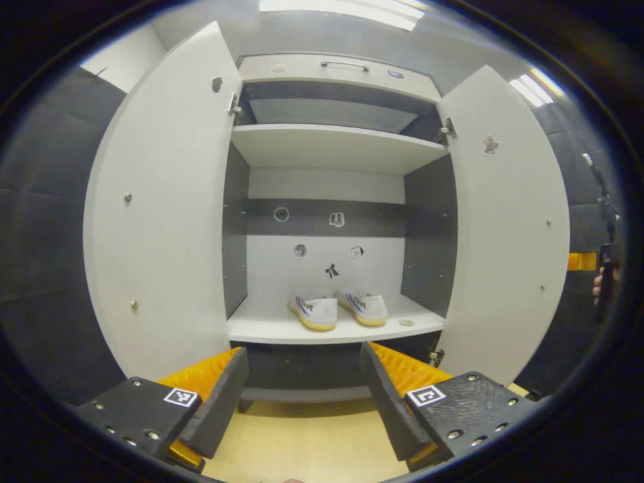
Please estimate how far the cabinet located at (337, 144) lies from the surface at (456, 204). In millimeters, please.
About 330 millimeters
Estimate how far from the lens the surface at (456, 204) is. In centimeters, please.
About 43.3 centimeters
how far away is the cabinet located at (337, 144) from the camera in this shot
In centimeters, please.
About 47.3 centimeters
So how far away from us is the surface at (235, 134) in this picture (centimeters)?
About 39.4 centimeters
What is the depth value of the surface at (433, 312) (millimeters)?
About 522 millimeters
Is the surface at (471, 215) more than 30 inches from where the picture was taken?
No
